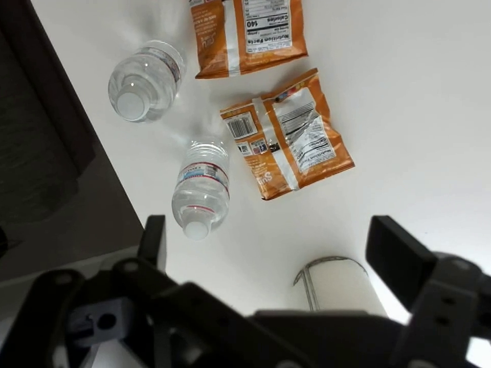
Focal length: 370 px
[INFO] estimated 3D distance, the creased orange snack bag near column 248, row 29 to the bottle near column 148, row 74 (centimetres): 17.5
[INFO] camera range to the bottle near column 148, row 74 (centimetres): 32.1
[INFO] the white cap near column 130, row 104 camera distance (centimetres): 30.9
